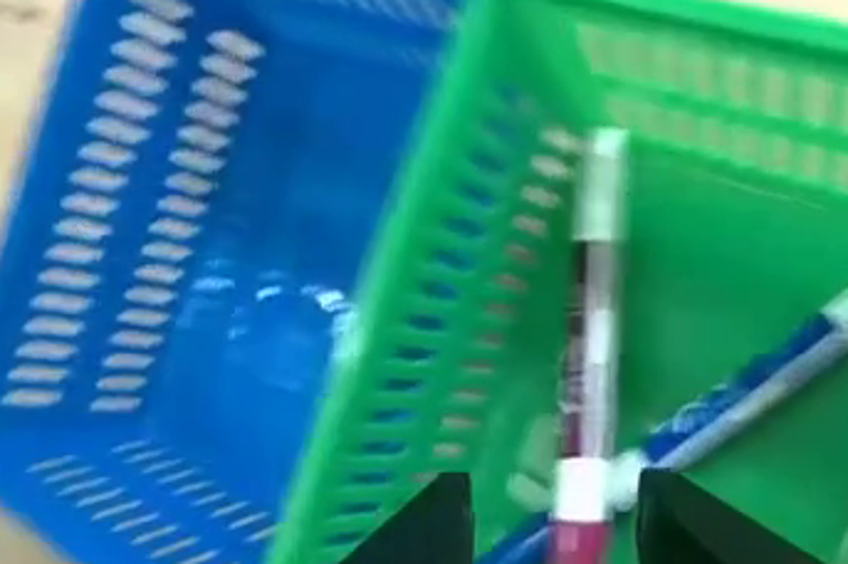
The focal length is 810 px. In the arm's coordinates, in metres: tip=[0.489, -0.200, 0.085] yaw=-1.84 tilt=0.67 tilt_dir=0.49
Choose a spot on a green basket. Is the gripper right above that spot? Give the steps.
Green basket: pixel (826, 132)
Going straight down, the gripper lands at: (709, 486)
Offset right in the picture ≈ 0.031 m
Offset up in the picture ≈ 0.065 m
Picture right, in the arm's axes = (cos(yaw), sin(yaw)) = (cos(-1.84), sin(-1.84)) = (-0.266, -0.964)
Picture up, in the arm's axes = (-sin(yaw), cos(yaw)) = (0.964, -0.266)
Move = offset right * picture right + offset up * picture up = 0.031 * (-0.266, -0.964) + 0.065 * (0.964, -0.266) = (0.054, -0.047) m
New position = tip + move = (0.489, -0.200) + (0.054, -0.047) = (0.543, -0.247) m
Length of the move = sqrt(0.054^2 + (-0.047)^2) = 0.072 m
Lined up (within 0.02 m)? 0.072 >= 0.02, so no
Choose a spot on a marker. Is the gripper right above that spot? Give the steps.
Marker: pixel (579, 535)
Going straight down, the gripper lands at: (709, 486)
Offset right in the picture ≈ -0.021 m
Offset up in the picture ≈ -0.010 m
Picture right, in the arm's axes = (cos(yaw), sin(yaw)) = (cos(-1.84), sin(-1.84)) = (-0.266, -0.964)
Picture up, in the arm's axes = (-sin(yaw), cos(yaw)) = (0.964, -0.266)
Move = offset right * picture right + offset up * picture up = -0.021 * (-0.266, -0.964) + (-0.010) * (0.964, -0.266) = (-0.004, 0.023) m
New position = tip + move = (0.489, -0.200) + (-0.004, 0.023) = (0.485, -0.177) m
Length of the move = sqrt((-0.004)^2 + 0.023^2) = 0.023 m
Lined up (within 0.02 m)? 0.023 >= 0.02, so no
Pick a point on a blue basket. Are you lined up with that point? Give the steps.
Blue basket: pixel (260, 28)
Going straight down, the gripper lands at: (709, 486)
Offset right in the picture ≈ -0.117 m
Offset up in the picture ≈ 0.127 m
Picture right, in the arm's axes = (cos(yaw), sin(yaw)) = (cos(-1.84), sin(-1.84)) = (-0.266, -0.964)
Picture up, in the arm's axes = (-sin(yaw), cos(yaw)) = (0.964, -0.266)
Move = offset right * picture right + offset up * picture up = -0.117 * (-0.266, -0.964) + 0.127 * (0.964, -0.266) = (0.154, 0.079) m
New position = tip + move = (0.489, -0.200) + (0.154, 0.079) = (0.643, -0.121) m
Length of the move = sqrt(0.154^2 + 0.079^2) = 0.173 m
Lined up (within 0.02 m)? 0.173 >= 0.02, so no
